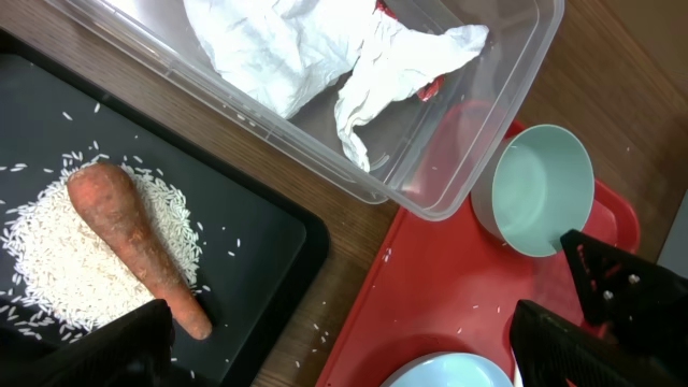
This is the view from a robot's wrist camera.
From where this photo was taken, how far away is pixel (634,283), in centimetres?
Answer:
about 25.6 cm
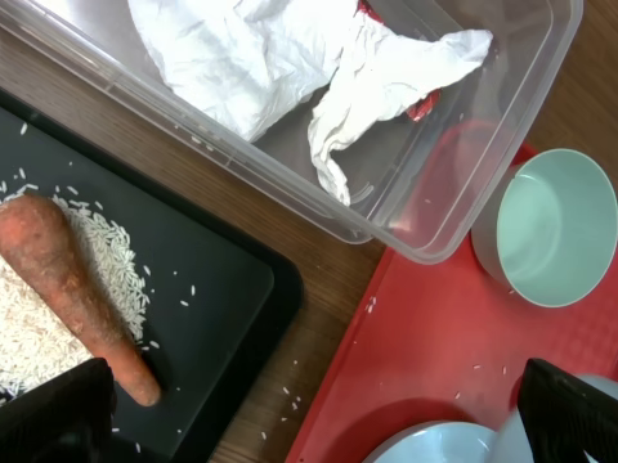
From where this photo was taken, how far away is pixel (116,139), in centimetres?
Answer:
about 26.3 cm
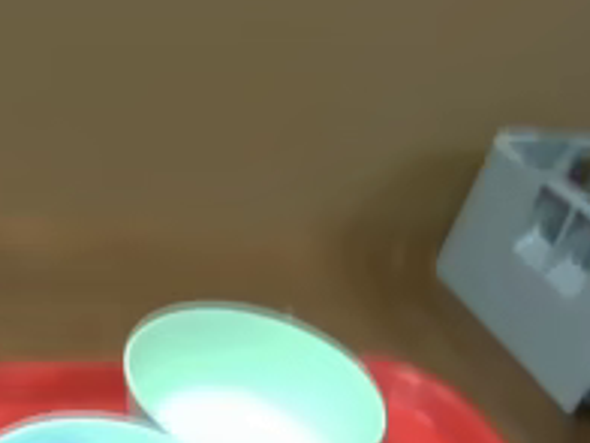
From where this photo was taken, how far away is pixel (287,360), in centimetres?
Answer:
about 49.6 cm
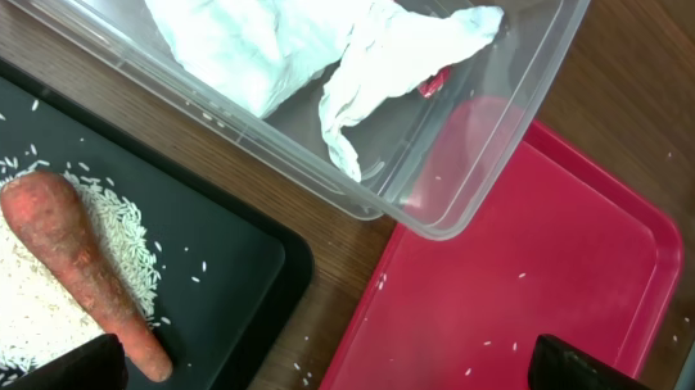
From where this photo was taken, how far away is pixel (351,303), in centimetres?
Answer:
about 31.4 cm
